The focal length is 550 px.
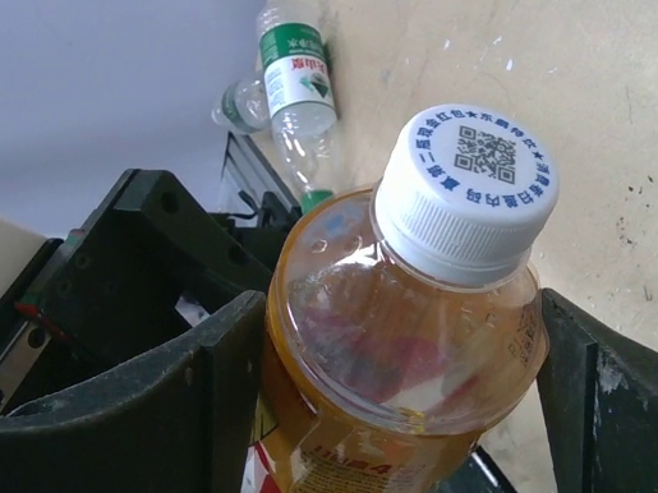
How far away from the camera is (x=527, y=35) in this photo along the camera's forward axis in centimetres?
32.3

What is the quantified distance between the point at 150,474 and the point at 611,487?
2.85 inches

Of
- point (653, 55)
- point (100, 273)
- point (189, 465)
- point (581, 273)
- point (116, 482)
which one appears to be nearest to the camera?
point (116, 482)

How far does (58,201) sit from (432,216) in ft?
2.65

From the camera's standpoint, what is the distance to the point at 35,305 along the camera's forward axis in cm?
17.4

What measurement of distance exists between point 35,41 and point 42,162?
156mm

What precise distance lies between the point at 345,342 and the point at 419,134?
0.04m

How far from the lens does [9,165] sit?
29.58 inches

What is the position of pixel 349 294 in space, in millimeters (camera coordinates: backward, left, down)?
(-110, -4, 9)

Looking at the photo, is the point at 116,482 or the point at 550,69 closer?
the point at 116,482

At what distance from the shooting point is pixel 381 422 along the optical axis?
10.8cm

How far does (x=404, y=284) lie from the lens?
0.345 ft

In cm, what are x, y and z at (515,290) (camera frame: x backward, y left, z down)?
(-11.2, -3.9, 0.9)

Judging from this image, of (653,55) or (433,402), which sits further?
(653,55)

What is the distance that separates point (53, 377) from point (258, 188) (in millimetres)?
575

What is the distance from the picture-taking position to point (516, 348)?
0.370 ft

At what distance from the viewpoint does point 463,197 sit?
0.295 ft

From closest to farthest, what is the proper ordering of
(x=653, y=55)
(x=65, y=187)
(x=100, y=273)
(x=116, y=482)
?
(x=116, y=482) < (x=100, y=273) < (x=653, y=55) < (x=65, y=187)

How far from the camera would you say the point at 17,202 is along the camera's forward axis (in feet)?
2.56

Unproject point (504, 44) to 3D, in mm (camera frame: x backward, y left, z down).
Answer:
(-341, -113, -130)

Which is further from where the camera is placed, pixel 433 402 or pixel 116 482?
pixel 433 402

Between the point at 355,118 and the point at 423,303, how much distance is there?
1.426 ft

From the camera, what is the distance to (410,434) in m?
0.11
